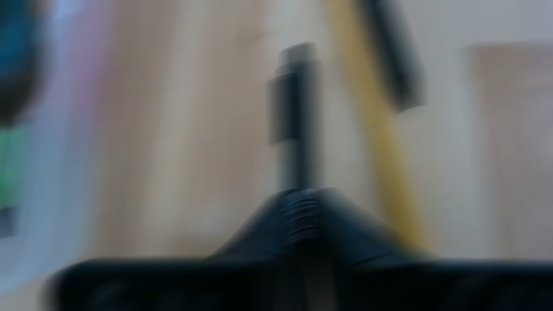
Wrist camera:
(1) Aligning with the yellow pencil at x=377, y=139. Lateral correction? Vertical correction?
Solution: right 0.027 m, up 0.026 m
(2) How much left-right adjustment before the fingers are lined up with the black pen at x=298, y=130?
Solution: left 0.003 m
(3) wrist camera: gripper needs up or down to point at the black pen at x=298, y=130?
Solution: up
